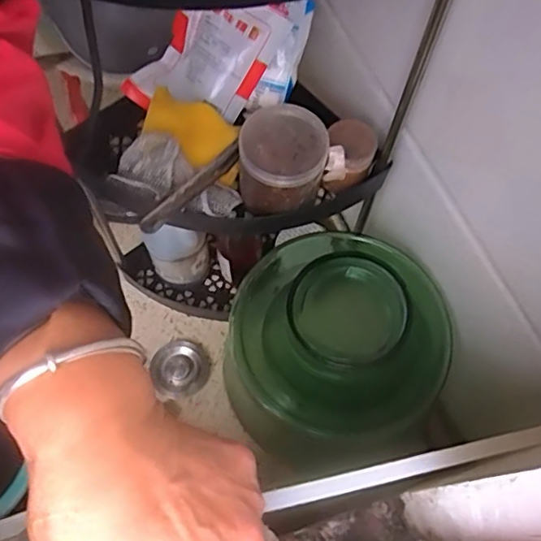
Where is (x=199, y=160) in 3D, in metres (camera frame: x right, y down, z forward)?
(-0.072, -0.112, 0.578)

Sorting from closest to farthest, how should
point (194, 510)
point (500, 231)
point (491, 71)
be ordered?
point (194, 510) → point (491, 71) → point (500, 231)

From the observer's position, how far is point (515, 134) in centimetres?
42.5

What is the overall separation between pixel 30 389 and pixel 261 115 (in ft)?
1.286

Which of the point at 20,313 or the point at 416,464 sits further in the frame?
the point at 416,464

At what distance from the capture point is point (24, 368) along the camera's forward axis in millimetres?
208

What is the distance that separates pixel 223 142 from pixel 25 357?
1.322 feet

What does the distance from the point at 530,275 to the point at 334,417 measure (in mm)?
215

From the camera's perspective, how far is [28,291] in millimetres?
194

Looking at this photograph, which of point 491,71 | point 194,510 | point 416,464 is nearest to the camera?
point 194,510

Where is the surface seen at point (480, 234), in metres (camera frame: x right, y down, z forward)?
(0.187, -0.032, 0.506)

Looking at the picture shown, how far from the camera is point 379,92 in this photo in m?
0.579

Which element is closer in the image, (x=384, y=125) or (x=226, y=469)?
(x=226, y=469)

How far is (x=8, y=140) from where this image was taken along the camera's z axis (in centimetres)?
23.6

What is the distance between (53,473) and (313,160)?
372 mm

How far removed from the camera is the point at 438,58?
0.471 m

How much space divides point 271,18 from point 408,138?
0.184 metres

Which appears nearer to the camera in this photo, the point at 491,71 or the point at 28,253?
the point at 28,253

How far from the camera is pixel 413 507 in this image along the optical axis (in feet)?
1.172

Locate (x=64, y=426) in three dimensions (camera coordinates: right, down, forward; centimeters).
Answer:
(-7.3, 5.6, 20.2)

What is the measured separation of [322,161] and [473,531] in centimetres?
33.9

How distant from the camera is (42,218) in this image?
8.45 inches

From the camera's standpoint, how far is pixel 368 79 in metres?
0.593
